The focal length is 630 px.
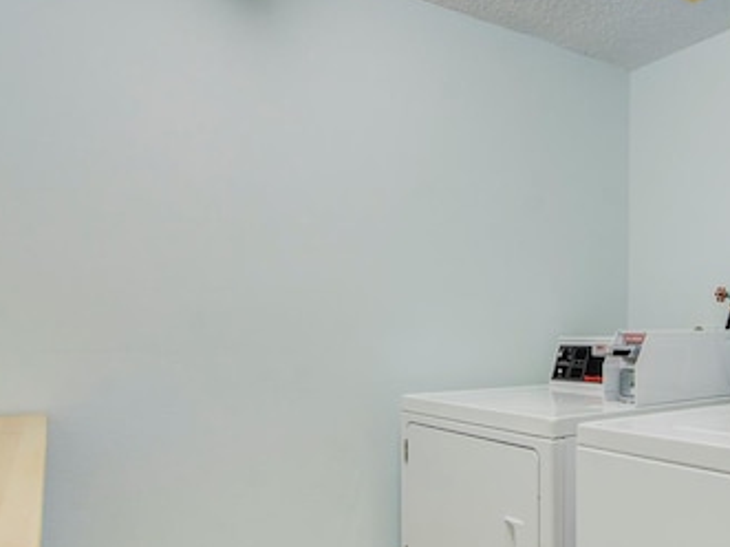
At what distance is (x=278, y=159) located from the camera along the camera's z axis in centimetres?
204

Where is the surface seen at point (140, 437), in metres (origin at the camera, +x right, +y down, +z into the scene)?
(-0.60, 0.45, 1.80)

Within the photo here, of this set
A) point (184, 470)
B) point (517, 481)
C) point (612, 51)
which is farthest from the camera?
point (612, 51)

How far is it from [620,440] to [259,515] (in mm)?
1138

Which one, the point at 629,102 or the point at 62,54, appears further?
the point at 629,102

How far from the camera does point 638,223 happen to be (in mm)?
2727

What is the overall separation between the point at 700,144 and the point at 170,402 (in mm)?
2198

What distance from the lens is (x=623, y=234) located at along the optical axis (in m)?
2.75

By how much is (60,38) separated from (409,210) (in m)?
1.12

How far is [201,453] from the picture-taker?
1.87 meters

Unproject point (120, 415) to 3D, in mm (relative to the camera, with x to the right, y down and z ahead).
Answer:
(-647, 388, 1787)

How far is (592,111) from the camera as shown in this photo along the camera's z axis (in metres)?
2.70

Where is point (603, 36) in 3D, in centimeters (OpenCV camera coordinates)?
(97, -96, 251)

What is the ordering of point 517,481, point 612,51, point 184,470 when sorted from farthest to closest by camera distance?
1. point 612,51
2. point 184,470
3. point 517,481

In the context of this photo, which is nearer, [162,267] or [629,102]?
[162,267]

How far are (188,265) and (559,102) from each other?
65.1 inches

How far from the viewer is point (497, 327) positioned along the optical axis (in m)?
2.39

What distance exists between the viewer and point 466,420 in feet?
5.70

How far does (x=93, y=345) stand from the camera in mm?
1774

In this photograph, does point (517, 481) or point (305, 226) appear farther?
point (305, 226)

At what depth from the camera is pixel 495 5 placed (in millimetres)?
2343

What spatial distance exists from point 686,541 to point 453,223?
56.3 inches

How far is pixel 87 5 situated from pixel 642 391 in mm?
1857
